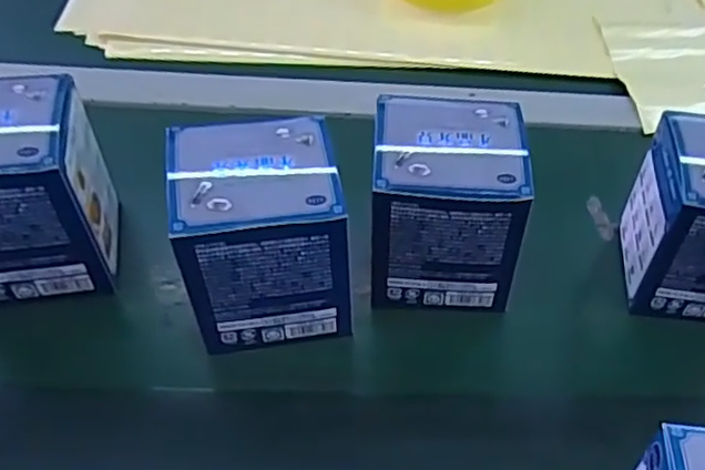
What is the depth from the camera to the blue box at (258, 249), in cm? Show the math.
Opposite edges: (258, 121), (258, 348)
Actual span across the line of sight ≈ 12.3 cm
Span in the image = 348 − 121 = 227 px
Focal length ≈ 680 px
Distance = focal length × actual span ÷ span in the image = 680 × 12.3 ÷ 227 = 36.8 cm
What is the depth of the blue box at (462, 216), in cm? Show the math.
Opposite edges: (454, 98), (454, 309)
Actual span across the line of sight ≈ 12.1 cm
Span in the image = 309 − 98 = 211 px
Distance = focal length × actual span ÷ span in the image = 680 × 12.1 ÷ 211 = 39.0 cm
